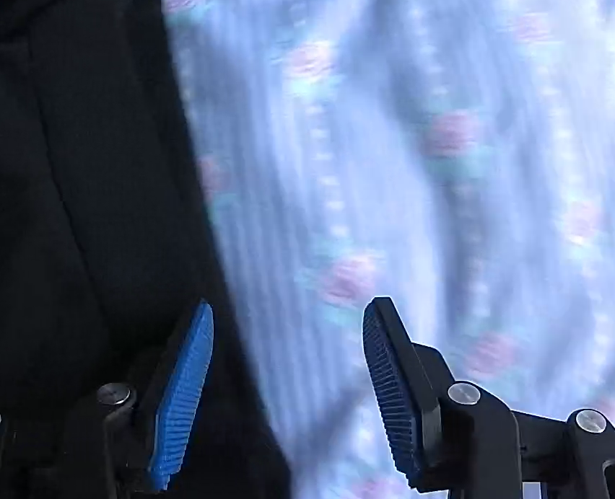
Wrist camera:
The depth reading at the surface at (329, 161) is 6 inches.
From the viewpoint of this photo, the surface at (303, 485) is 6 inches away.
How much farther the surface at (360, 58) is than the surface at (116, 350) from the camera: 1 inch.
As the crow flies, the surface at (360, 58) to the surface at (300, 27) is 1 inch.
